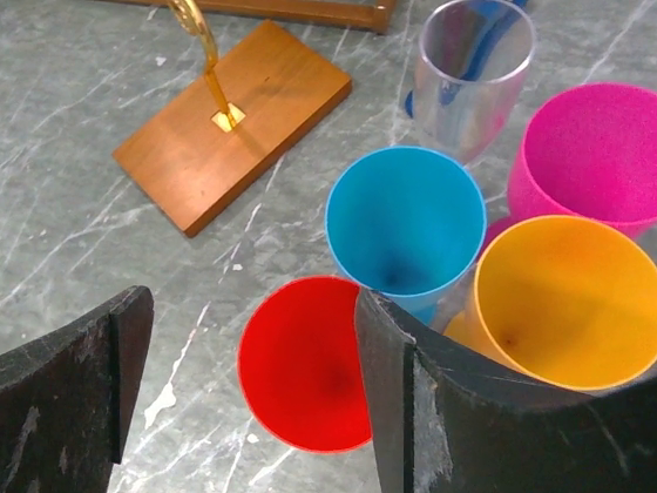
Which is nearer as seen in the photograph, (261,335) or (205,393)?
(261,335)

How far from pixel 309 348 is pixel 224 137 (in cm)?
24.0

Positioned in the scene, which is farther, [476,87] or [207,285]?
[207,285]

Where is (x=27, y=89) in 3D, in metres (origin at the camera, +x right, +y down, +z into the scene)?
(-0.340, -0.177, 0.536)

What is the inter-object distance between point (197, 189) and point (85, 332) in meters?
0.360

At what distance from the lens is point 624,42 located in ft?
1.591

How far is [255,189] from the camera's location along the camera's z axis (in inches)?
18.35

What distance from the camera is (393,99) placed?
48.6cm

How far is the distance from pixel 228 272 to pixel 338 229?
17.8 cm

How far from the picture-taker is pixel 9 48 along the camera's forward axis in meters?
0.561

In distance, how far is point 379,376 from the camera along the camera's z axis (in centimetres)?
12.0

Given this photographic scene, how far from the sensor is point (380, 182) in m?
0.302

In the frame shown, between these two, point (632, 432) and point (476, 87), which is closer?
point (632, 432)

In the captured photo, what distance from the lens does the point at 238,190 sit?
1.498ft

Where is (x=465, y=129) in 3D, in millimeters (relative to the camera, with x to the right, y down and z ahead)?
(74, -64, 286)

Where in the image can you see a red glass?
(306, 366)

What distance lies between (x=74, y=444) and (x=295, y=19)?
50.8cm

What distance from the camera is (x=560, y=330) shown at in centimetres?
32.1
